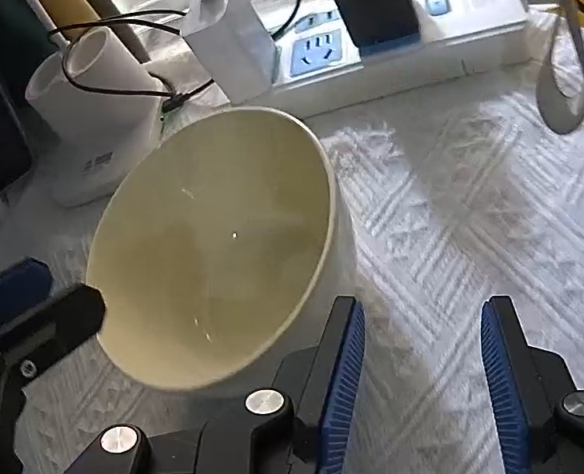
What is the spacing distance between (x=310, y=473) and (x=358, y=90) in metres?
0.218

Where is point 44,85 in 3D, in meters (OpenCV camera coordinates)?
(-0.191, -0.103, 0.323)

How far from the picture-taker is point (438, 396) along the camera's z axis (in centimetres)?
17.7

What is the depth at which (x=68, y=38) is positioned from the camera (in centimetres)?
31.7

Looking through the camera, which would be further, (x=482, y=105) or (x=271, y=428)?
(x=482, y=105)

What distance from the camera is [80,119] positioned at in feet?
1.042

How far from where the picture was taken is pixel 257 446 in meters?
0.076

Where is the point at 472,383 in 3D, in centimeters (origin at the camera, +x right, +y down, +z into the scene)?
(6.6, 5.7, 17.3)

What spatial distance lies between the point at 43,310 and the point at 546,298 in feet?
0.590

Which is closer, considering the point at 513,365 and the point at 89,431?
the point at 513,365

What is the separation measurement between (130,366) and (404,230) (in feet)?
0.426

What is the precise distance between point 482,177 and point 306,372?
0.151 metres

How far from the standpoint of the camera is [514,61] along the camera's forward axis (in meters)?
0.226

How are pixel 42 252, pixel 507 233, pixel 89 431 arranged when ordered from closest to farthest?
pixel 507 233
pixel 89 431
pixel 42 252

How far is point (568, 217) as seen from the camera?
0.596ft

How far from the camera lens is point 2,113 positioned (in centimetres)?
34.5

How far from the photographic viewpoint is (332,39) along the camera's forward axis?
10.30 inches

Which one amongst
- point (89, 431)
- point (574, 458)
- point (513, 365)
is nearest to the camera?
point (574, 458)

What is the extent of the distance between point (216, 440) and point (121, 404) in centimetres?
19.4

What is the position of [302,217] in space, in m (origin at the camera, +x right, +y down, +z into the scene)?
(0.005, -0.008, 0.219)

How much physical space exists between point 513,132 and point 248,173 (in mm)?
125

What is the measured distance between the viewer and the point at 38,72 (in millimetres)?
328
